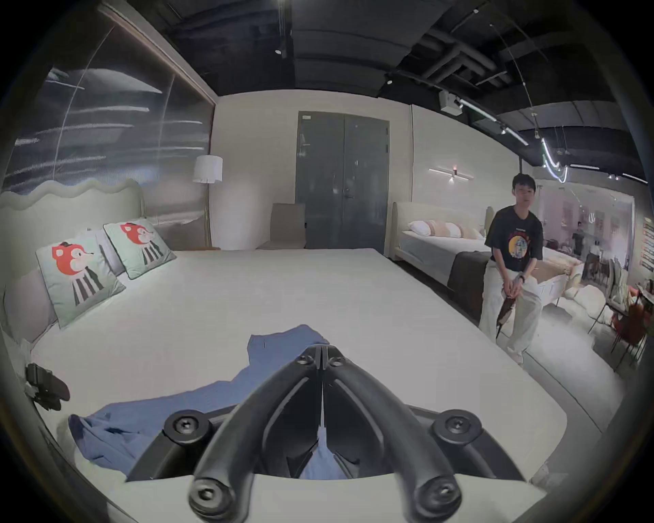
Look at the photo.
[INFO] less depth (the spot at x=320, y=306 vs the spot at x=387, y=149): The spot at x=320, y=306.
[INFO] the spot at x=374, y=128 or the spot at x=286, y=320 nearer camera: The spot at x=286, y=320.
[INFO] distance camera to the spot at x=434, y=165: 2.77 m.
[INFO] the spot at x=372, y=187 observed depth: 2.81 m.
